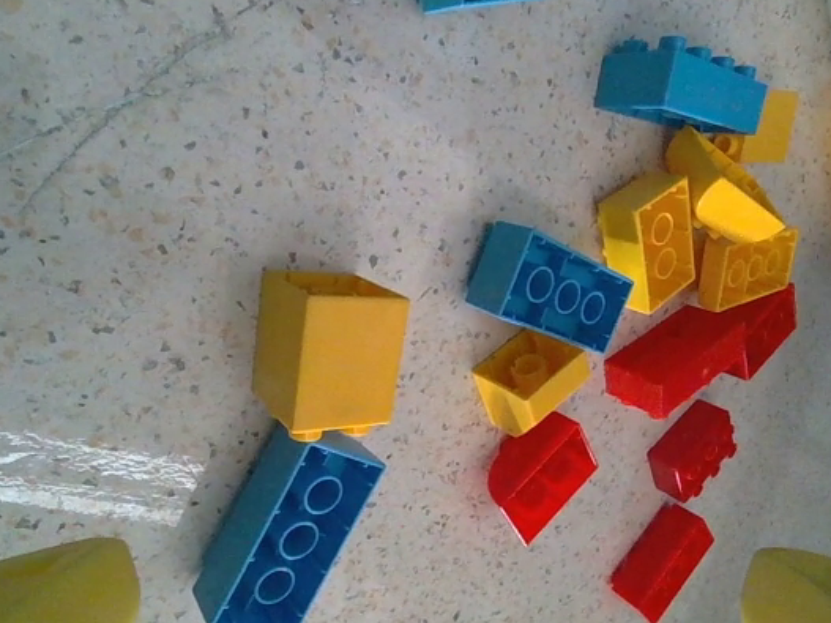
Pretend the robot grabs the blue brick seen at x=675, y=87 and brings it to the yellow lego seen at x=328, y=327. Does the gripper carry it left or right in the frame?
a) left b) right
a) left
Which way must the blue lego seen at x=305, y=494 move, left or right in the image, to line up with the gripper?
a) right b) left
a) right
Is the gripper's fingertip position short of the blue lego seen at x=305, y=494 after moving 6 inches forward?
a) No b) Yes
a) No
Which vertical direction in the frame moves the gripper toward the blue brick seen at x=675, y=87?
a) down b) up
b) up
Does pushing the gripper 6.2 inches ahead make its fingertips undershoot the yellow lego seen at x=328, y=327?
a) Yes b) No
b) No
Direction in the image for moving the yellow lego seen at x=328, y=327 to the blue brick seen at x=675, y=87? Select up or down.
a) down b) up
b) up
